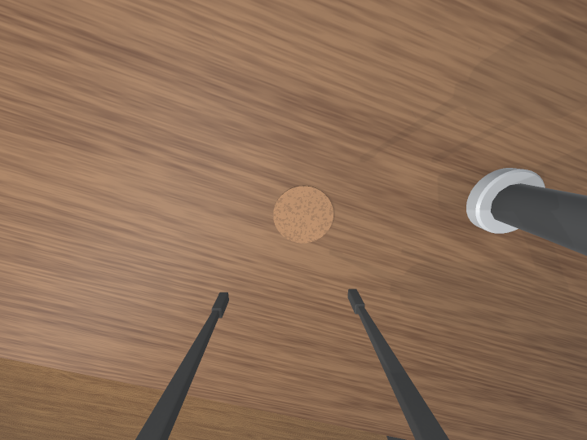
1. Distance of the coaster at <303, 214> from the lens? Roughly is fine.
31 cm
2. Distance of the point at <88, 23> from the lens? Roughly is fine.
24 cm
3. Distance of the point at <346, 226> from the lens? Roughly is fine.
32 cm
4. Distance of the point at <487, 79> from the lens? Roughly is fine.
26 cm
